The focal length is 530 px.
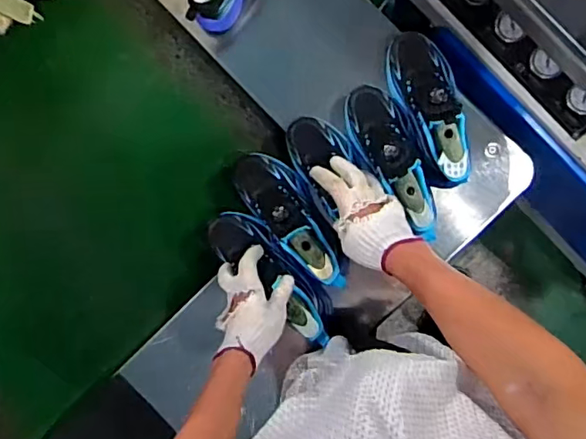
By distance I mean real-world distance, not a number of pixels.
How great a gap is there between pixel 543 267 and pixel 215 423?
115.0cm

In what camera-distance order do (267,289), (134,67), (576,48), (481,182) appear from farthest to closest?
(134,67)
(481,182)
(267,289)
(576,48)

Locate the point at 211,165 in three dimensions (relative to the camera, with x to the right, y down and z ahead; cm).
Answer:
(-14.1, -9.3, 92.6)

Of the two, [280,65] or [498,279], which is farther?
[498,279]

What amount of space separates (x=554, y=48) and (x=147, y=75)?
0.646 m

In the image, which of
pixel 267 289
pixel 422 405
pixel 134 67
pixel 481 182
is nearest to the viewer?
pixel 422 405

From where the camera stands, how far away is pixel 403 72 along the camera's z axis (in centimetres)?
78.5

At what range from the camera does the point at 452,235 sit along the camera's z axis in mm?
862

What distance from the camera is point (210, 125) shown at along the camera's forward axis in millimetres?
917

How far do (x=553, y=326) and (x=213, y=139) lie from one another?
3.687 ft

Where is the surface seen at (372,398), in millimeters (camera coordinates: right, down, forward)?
(66, 149, 442)

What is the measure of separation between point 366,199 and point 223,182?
27.7 centimetres

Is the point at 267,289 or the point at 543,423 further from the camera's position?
the point at 267,289

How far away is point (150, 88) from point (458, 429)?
750 mm

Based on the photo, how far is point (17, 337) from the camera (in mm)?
982

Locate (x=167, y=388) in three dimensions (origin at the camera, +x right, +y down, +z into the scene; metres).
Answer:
(-0.198, 0.268, 0.843)

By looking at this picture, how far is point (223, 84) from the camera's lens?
0.901m

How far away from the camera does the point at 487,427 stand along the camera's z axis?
17.56 inches

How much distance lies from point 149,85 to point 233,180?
0.867 feet

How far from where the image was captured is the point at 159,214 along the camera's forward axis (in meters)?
0.964

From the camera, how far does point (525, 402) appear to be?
0.445 meters

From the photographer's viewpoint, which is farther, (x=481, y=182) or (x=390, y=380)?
(x=481, y=182)

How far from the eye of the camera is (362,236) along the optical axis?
66.0 centimetres
